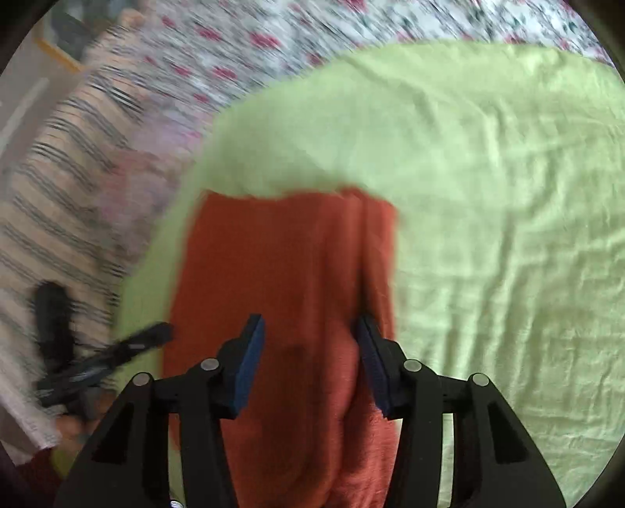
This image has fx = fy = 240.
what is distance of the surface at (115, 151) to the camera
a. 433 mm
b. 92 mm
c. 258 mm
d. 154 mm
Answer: a
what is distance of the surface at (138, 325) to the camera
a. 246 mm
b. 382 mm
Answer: b
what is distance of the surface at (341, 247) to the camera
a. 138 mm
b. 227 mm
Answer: a
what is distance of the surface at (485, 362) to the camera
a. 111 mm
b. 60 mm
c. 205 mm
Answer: a
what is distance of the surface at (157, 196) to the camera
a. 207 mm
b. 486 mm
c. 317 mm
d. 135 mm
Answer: b
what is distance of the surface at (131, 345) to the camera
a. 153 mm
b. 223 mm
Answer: a
